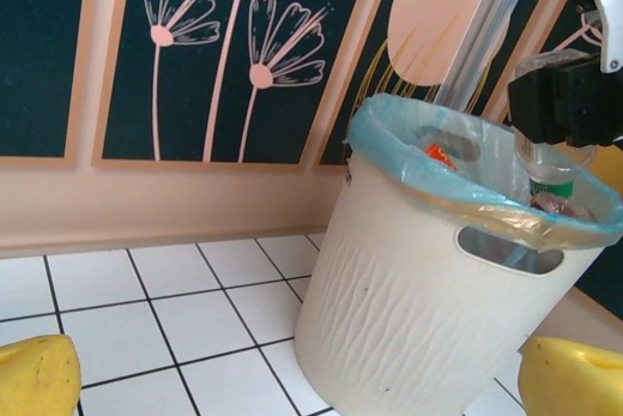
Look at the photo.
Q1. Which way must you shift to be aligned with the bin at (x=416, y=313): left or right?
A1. Right

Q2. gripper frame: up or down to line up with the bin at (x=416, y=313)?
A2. Down

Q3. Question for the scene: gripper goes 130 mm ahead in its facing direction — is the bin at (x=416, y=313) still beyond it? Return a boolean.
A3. True

